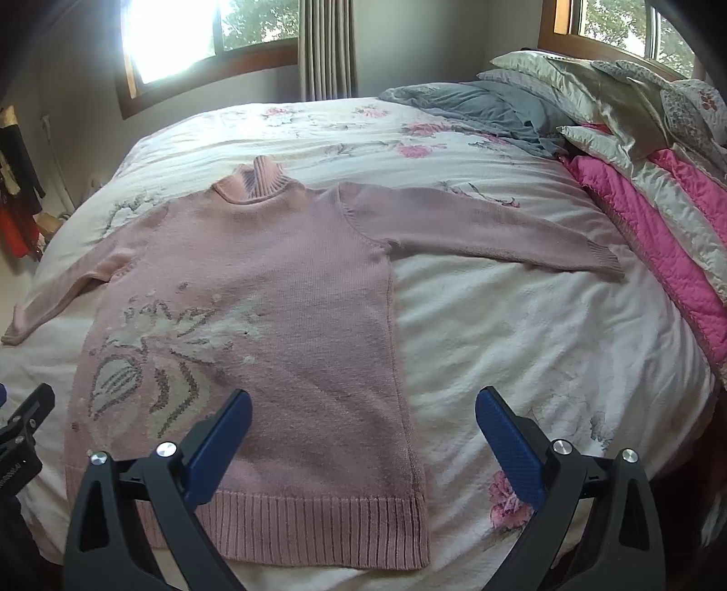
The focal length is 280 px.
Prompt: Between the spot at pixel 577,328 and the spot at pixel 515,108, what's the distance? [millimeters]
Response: 857 mm

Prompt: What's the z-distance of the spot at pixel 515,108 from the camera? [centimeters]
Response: 67.6 cm

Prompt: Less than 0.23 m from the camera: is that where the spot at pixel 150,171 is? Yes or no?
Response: No

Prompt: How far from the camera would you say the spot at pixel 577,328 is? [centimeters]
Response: 29.7 cm

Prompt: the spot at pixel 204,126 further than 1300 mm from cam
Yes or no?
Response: No

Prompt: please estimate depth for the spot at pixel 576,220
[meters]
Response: 0.438 m

